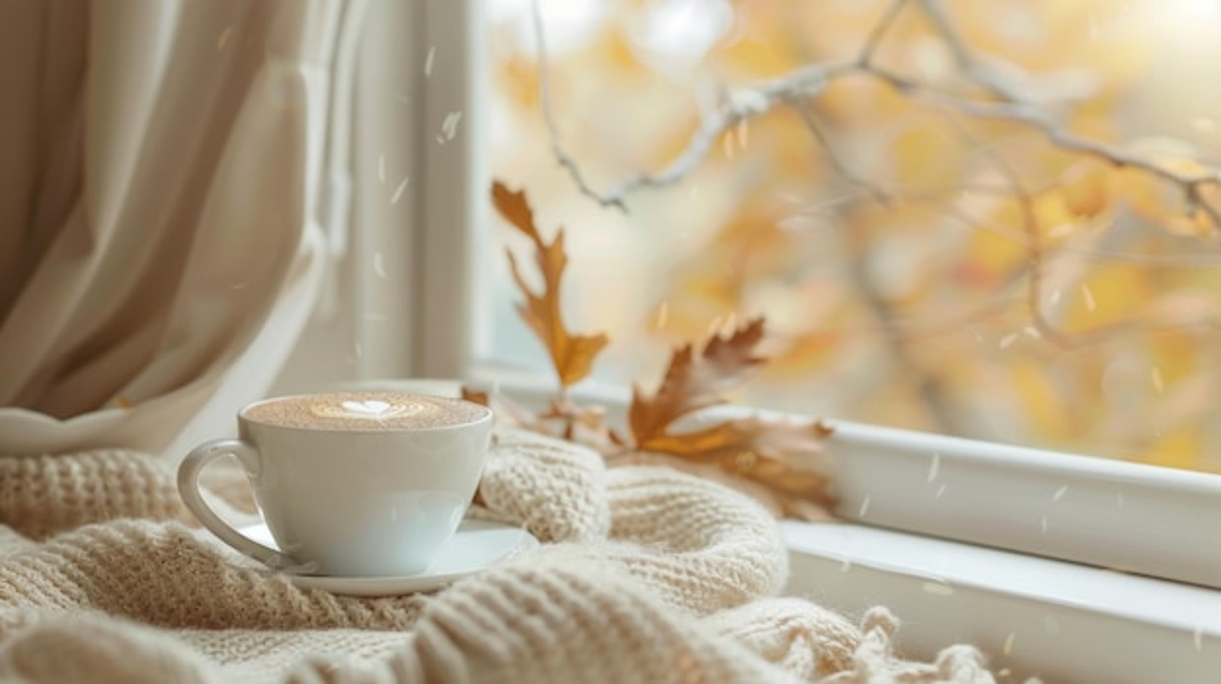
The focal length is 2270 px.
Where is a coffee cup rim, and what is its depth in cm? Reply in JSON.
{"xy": [355, 427], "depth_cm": 86.0}
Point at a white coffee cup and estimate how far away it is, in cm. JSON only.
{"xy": [350, 478], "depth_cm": 86.0}
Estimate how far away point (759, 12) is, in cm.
111.7
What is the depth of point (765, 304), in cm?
112.9
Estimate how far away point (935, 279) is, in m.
1.074
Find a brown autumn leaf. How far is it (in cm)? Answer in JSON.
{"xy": [549, 297], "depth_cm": 107.0}
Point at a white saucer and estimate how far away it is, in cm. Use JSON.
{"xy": [443, 571], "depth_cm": 88.1}
